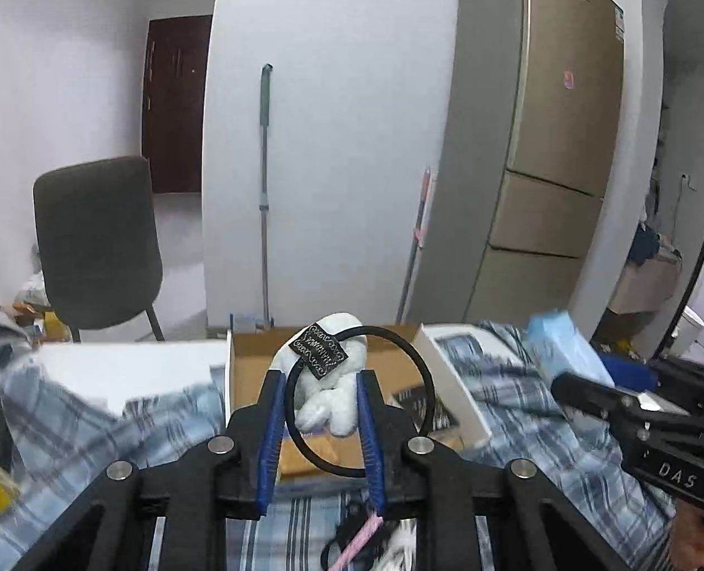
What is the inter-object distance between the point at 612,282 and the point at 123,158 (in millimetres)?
2055

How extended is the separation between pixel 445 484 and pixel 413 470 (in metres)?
0.011

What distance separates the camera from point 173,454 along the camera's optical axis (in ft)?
0.738

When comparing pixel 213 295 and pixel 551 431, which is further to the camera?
pixel 213 295

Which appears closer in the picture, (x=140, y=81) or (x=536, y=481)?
(x=536, y=481)

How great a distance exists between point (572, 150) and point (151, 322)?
61.99 inches

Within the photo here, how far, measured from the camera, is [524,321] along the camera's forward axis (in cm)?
120.2

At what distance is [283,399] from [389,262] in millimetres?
1431

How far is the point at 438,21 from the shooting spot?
1.039 m

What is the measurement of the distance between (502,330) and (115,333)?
5.472ft

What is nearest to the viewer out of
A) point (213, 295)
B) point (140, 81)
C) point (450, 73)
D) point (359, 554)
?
point (359, 554)

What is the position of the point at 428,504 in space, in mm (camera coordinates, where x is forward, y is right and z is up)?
(61, 17, -46)

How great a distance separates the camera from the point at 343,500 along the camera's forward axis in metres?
0.252

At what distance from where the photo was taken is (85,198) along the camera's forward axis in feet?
2.126

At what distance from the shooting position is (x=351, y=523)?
8.51 inches

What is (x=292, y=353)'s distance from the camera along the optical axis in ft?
0.441

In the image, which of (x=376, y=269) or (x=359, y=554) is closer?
(x=359, y=554)

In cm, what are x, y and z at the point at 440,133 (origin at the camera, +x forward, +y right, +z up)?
(128.6, 37.8, 62.7)

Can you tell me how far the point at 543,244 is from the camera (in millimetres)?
1041

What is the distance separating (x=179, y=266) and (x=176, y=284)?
25.5 centimetres

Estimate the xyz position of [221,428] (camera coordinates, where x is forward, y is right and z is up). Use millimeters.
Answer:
(275, -117, -130)

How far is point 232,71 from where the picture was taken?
1.003 m

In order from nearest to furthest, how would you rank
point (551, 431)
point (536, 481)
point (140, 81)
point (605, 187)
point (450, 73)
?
point (536, 481) → point (551, 431) → point (605, 187) → point (450, 73) → point (140, 81)
